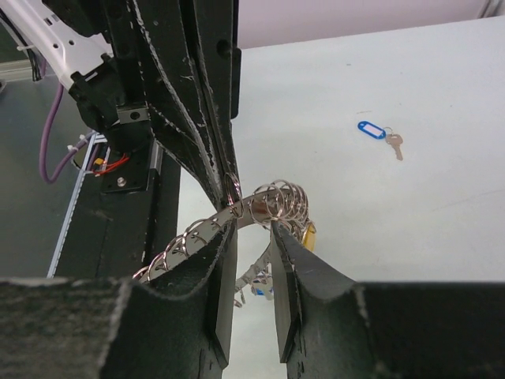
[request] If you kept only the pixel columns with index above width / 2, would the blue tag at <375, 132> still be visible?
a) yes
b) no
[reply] a)
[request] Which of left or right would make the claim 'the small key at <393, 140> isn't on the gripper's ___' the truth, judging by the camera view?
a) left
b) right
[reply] a)
